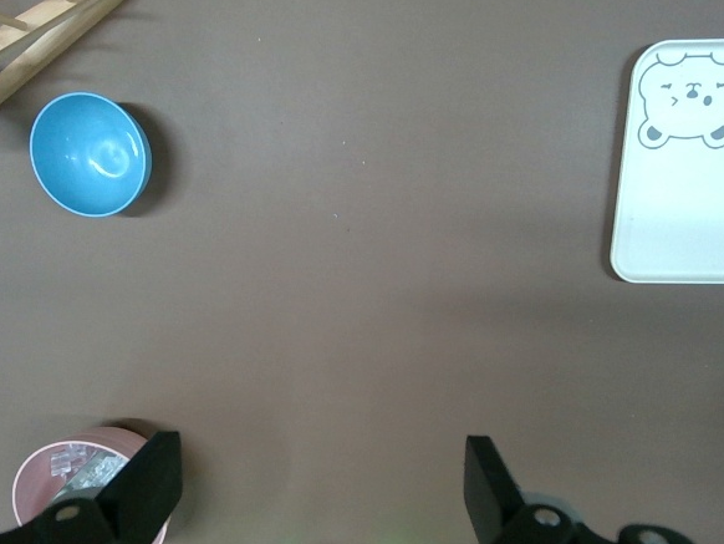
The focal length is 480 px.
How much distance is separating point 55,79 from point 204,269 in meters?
0.283

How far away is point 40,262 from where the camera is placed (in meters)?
0.614

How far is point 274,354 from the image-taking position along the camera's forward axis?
0.627 meters

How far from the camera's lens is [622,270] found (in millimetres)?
580

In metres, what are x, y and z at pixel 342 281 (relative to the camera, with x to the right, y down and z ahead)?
(-0.024, 0.013, 0.602)

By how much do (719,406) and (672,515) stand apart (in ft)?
0.546

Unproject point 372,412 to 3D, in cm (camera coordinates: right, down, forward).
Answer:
(1.4, 18.7, 63.8)

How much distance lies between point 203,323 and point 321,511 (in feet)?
1.029

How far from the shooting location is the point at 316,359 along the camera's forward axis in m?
0.625

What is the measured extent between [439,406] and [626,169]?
0.364 m

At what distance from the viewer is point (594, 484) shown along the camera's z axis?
0.645 metres

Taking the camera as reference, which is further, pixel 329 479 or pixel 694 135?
pixel 329 479

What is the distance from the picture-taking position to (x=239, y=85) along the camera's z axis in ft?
1.831

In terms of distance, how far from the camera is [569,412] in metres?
0.625

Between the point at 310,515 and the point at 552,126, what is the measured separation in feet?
1.975

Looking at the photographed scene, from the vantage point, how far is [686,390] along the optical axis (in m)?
0.612

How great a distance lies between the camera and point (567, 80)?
54.2 cm

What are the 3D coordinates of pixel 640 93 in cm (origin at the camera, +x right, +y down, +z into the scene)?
(31.0, -19.8, 54.0)

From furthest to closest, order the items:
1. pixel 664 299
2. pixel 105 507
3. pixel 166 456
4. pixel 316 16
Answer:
pixel 664 299
pixel 316 16
pixel 166 456
pixel 105 507

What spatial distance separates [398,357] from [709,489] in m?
0.452

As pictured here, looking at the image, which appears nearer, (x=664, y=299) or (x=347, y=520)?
(x=664, y=299)

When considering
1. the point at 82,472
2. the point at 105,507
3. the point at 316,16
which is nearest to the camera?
the point at 105,507

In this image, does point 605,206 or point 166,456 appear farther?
point 605,206
